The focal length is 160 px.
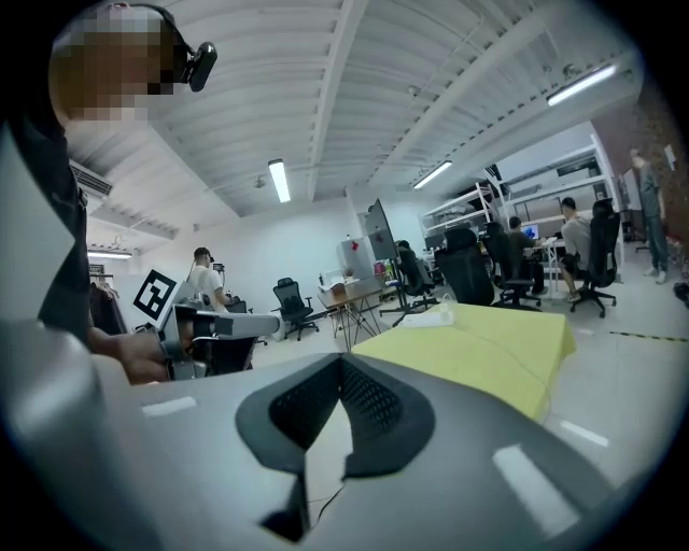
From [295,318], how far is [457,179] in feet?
16.063

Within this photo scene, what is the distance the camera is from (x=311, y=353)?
6.988 feet

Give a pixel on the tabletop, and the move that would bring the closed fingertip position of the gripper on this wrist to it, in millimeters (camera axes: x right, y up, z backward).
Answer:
(484, 350), offset (431, -177, -265)

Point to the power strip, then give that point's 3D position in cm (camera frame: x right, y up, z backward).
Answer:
[430,320], at (36.5, -19.7, -62.9)

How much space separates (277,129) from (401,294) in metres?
2.872

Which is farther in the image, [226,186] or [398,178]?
[398,178]

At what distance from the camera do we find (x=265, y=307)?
10.713ft

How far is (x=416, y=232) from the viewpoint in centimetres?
418.0

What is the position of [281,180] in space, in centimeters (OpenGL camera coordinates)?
(-89.0, 133.8, -206.2)

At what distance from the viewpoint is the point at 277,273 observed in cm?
334.8

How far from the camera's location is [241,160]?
71.97 inches

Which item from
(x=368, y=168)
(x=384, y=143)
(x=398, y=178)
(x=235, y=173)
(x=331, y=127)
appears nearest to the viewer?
(x=331, y=127)

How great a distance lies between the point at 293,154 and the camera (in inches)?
82.64

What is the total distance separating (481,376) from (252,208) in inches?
164.11

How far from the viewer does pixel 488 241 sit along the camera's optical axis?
1563 millimetres

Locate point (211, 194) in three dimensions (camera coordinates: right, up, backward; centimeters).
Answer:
(-216.7, 130.4, -208.0)

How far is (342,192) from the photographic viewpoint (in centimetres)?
381.3

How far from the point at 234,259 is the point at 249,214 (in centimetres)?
105.4

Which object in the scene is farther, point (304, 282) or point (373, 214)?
point (304, 282)
